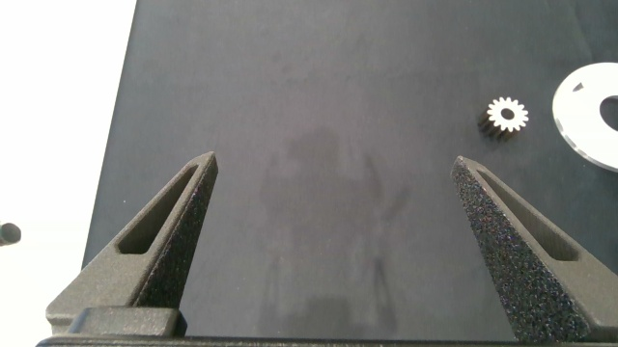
How far apart, point to point, are the loose gear at x=507, y=115 and point x=270, y=239?
Answer: Close to 29.4 centimetres.
what is distance between point x=307, y=297 and point x=448, y=103
Answer: Around 27.6 centimetres, point to point.
Tell me the distance between the camera and point x=307, y=297.
Answer: 31.4 centimetres, roughly.
what depth is point x=322, y=163 at
Answer: I'd estimate 36.0 centimetres.
Need depth of the loose gear at x=507, y=115 from the camera.
Answer: Close to 34.4 centimetres.
How far does the camera sit from point x=351, y=324?
Answer: Estimated at 30.4 centimetres.
From the camera, how far is point x=270, y=239?
Answer: The depth is 33.5 centimetres.
